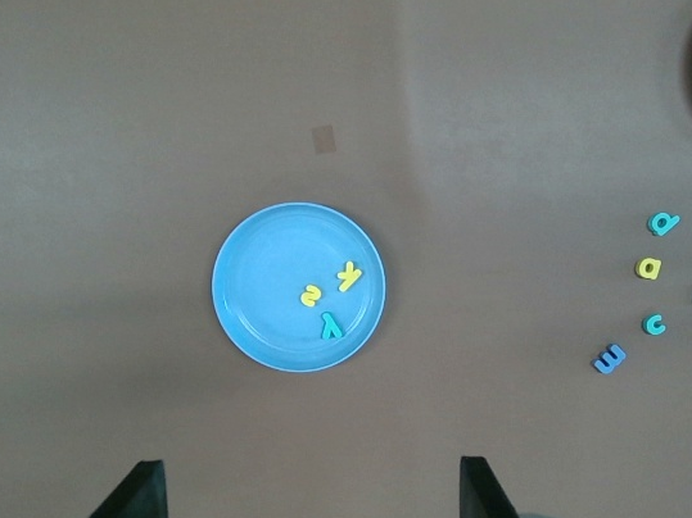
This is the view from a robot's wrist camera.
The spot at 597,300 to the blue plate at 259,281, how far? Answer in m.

The estimated distance from the blue plate at 259,281 to the spot at 597,300 is 0.411 m.

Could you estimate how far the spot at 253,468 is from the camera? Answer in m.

The spot at 253,468 lies at roughly 0.618 m from the camera.

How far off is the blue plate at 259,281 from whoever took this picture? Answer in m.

The camera sees the blue plate at 259,281 at a depth of 0.587 m.

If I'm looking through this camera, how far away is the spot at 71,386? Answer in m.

In camera coordinates, the spot at 71,386 has a depth of 0.601 m.

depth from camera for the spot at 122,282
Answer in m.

The spot at 122,282 sits 0.588 m from the camera.

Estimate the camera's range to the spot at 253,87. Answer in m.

The z-distance from the camera to the spot at 253,87 is 0.568 m.

